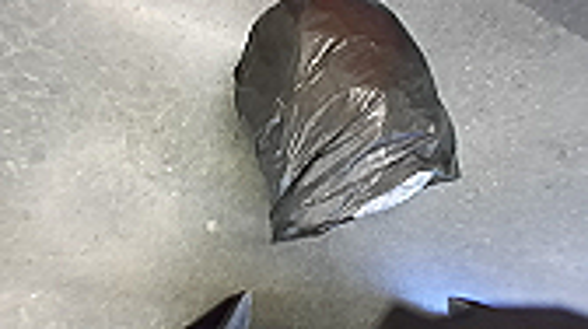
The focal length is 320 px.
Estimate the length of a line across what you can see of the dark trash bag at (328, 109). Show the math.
Actual size ≈ 22.3 cm
Edges: (254, 131), (432, 79)
Apparent size = √((432 − 254)² + (131 − 79)²) = 185 px
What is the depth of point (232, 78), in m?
0.517
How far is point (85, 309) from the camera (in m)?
0.487
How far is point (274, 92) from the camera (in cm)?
36.1
